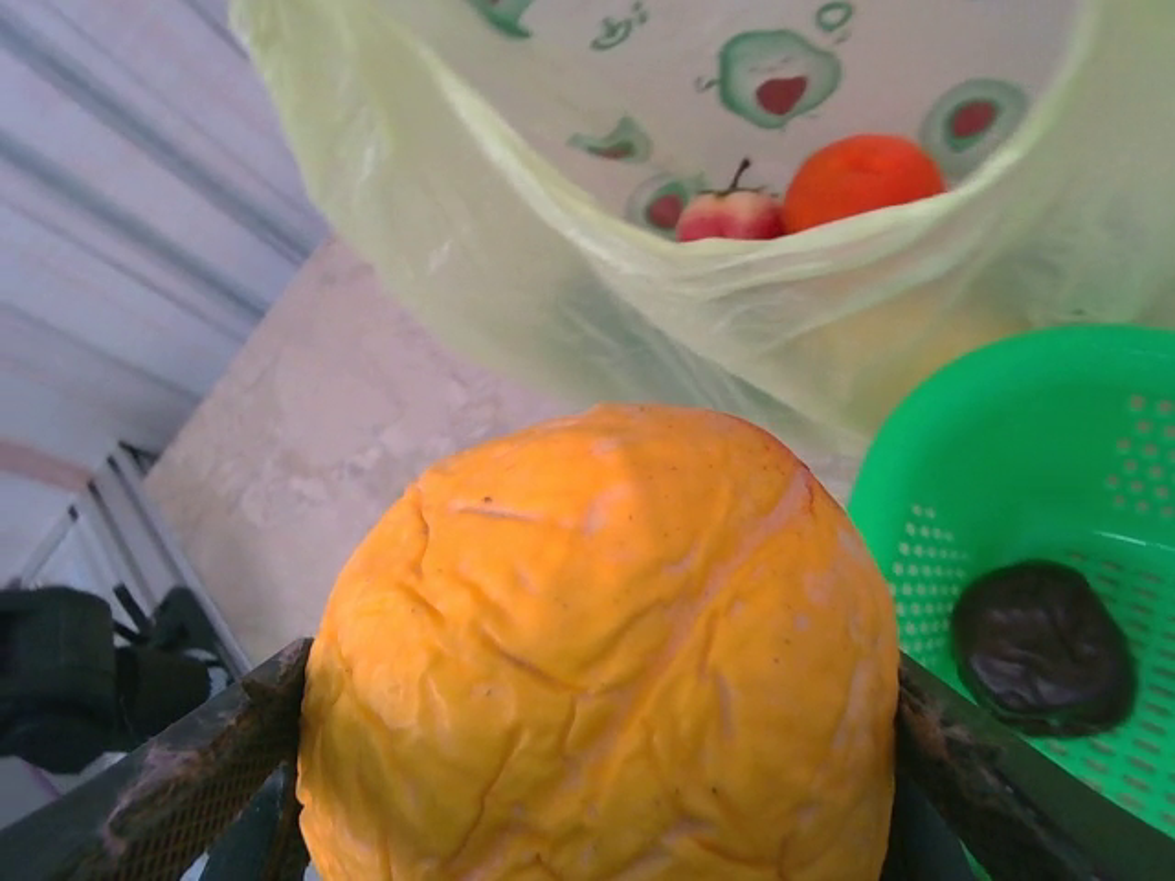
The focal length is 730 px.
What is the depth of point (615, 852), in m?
0.064
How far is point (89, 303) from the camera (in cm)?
61.8
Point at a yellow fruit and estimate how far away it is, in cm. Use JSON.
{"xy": [606, 652], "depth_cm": 6.9}
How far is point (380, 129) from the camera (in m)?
0.192
